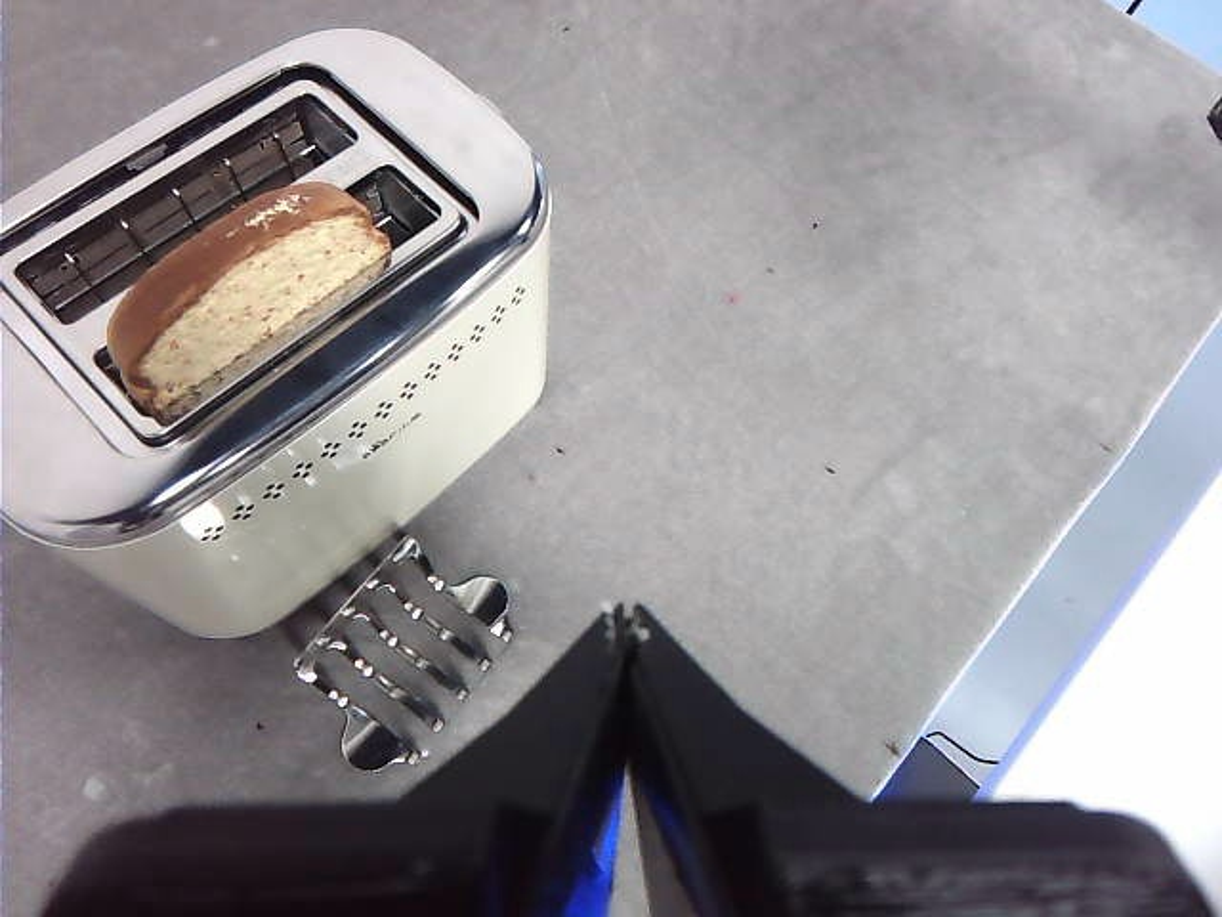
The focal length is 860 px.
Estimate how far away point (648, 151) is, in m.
0.629
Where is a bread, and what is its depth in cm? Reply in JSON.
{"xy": [281, 258], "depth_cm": 30.0}
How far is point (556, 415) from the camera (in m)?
0.534
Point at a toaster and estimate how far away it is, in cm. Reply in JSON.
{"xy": [222, 514], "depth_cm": 33.1}
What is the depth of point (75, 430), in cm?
31.2
